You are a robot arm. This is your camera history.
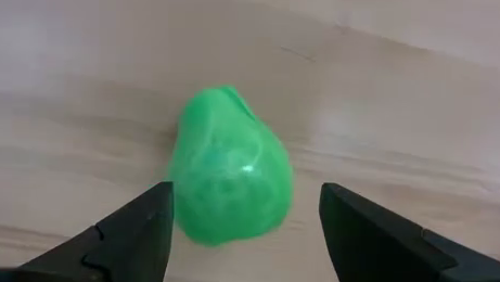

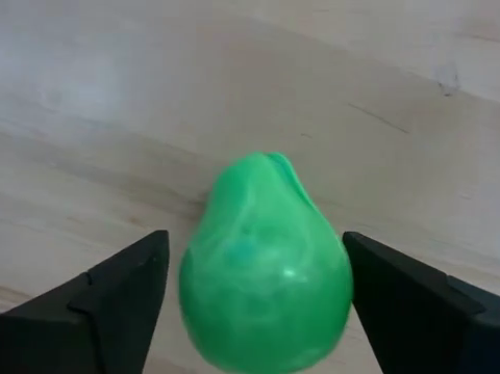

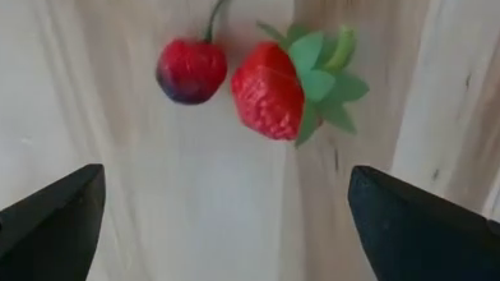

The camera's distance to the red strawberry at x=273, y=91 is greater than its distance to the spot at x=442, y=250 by 5 centimeters.
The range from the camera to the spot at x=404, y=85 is 16 centimeters.
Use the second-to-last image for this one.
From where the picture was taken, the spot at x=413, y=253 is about 13 centimeters away.
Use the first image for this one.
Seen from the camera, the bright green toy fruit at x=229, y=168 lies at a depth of 11 centimeters.
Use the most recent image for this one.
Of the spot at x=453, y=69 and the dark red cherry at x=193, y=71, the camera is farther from the spot at x=453, y=69.
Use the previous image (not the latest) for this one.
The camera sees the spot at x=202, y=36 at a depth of 11 centimeters.
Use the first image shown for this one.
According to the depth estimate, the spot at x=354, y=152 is 17 centimeters from the camera.
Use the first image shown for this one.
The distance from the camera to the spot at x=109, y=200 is 16 centimeters.
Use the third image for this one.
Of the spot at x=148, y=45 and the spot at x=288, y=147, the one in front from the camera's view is the spot at x=148, y=45.
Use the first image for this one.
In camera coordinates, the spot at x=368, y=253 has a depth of 8 centimeters.
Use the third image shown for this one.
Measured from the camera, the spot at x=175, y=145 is 17 centimeters away.
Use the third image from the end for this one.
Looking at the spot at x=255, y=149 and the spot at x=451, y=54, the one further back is the spot at x=451, y=54.
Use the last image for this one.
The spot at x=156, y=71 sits 15 centimeters from the camera.
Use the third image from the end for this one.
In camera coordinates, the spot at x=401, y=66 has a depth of 17 centimeters.
